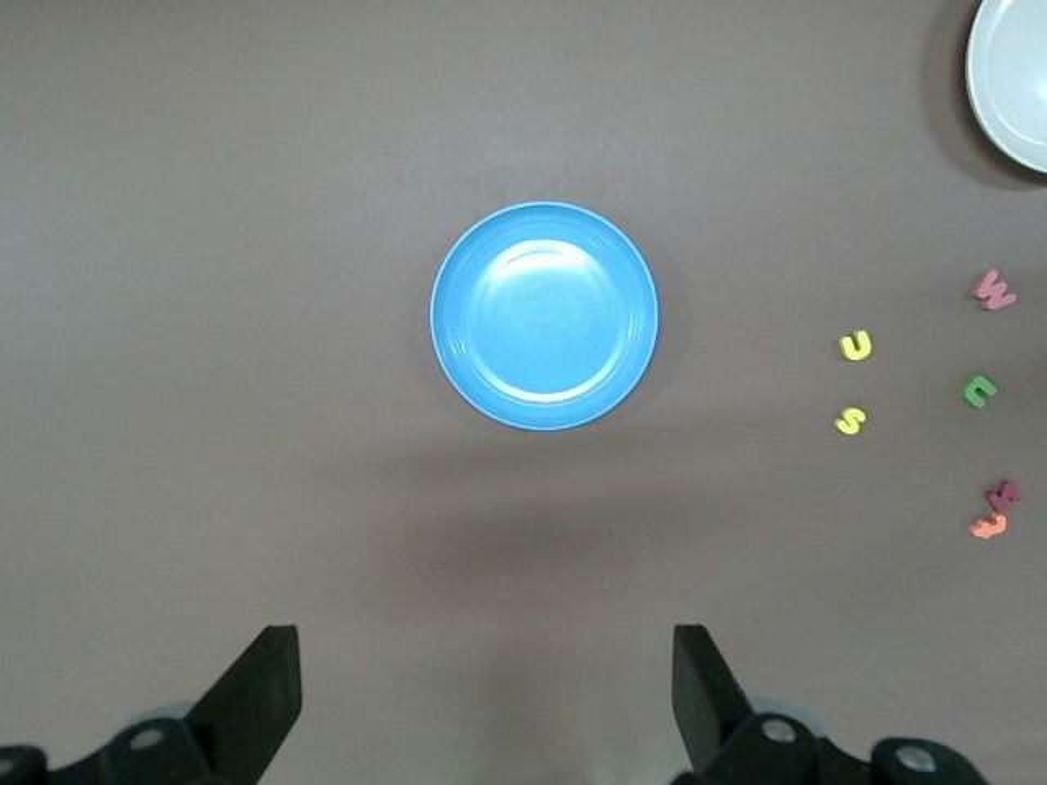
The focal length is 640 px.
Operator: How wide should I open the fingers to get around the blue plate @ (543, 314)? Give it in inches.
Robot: 7.7 inches
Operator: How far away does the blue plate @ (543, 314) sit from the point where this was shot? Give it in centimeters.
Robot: 56.8 centimeters
